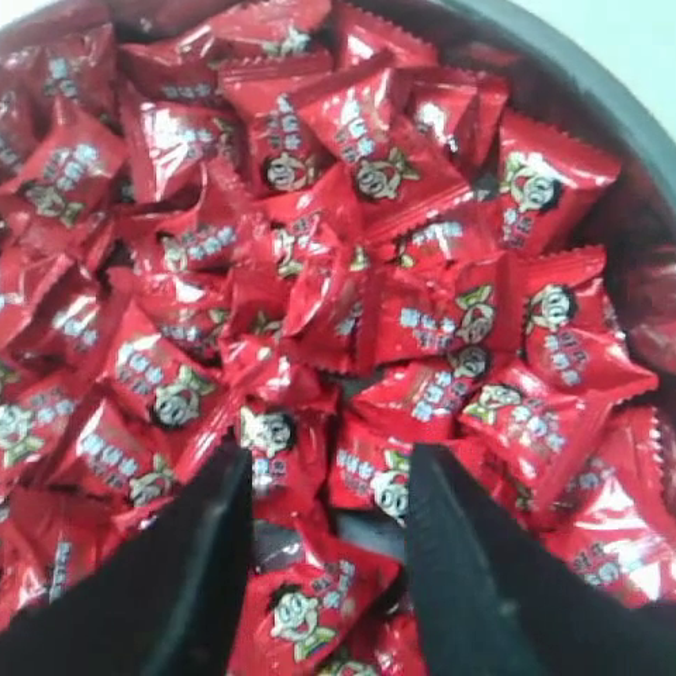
**Question:** Determine whether the red candy at x=576, y=348 is positioned to the right of the gripper in the frame.
**Answer:** Yes

**Question:** How far forward is the red candy at x=576, y=348, measured from the fingertips along where the gripper points in centimetres? Number only.
**Answer:** 5

